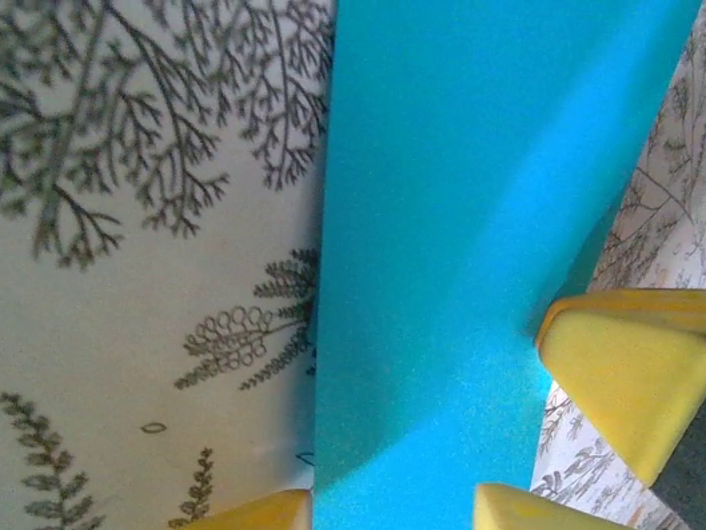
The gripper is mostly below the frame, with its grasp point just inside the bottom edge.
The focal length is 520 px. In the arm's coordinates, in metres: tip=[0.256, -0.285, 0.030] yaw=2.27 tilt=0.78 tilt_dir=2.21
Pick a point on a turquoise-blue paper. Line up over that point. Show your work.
Turquoise-blue paper: pixel (491, 120)
Where the gripper would land: (349, 476)
Offset right in the picture ≈ 0.035 m
Offset up in the picture ≈ 0.062 m
Picture right, in the arm's axes = (cos(yaw), sin(yaw)) = (cos(2.27), sin(2.27)) = (-0.644, 0.765)
Picture up, in the arm's axes = (-sin(yaw), cos(yaw)) = (-0.765, -0.644)
Move = offset right × picture right + offset up × picture up = 0.035 × (-0.644, 0.765) + 0.062 × (-0.765, -0.644) = (-0.070, -0.013) m
New position = tip + move = (0.256, -0.285) + (-0.070, -0.013) = (0.186, -0.298) m
Length of the move = √((-0.070)² + (-0.013)²) = 0.071 m
Already lined up (within 0.02 m)? 0.071 ≥ 0.02, so no
